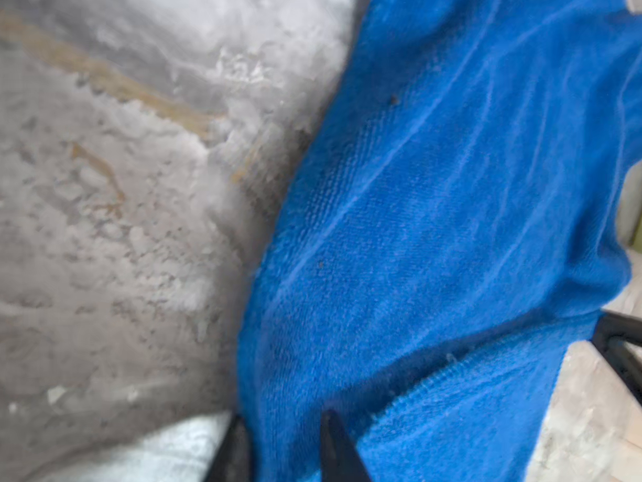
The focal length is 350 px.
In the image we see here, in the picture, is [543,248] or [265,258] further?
[543,248]

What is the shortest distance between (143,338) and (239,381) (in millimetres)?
32

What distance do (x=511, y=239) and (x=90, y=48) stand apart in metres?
0.153

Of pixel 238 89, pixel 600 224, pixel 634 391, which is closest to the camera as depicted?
pixel 238 89

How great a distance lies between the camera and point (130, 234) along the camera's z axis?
0.075 m

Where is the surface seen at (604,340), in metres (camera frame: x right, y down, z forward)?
(0.174, 0.057, 0.241)

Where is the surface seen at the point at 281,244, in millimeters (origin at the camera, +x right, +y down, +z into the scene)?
(-11, 1, 94)

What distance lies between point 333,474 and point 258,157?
0.069 m

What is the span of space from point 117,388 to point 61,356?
15 millimetres

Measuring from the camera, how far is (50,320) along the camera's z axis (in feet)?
0.225

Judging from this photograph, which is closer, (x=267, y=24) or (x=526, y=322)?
(x=267, y=24)

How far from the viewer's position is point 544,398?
0.269 m

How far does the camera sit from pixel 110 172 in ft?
0.227

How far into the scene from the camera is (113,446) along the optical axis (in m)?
0.084

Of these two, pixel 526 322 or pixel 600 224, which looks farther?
pixel 600 224

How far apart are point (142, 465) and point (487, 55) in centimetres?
14.6

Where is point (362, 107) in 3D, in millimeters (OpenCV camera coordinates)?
(11, -34, 97)

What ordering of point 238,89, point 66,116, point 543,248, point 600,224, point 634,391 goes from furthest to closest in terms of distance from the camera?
1. point 634,391
2. point 600,224
3. point 543,248
4. point 238,89
5. point 66,116

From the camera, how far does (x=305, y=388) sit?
0.113 m

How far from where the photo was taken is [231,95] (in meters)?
0.081

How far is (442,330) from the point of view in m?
0.139

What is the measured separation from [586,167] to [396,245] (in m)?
0.145

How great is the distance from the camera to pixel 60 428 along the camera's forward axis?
0.075 m
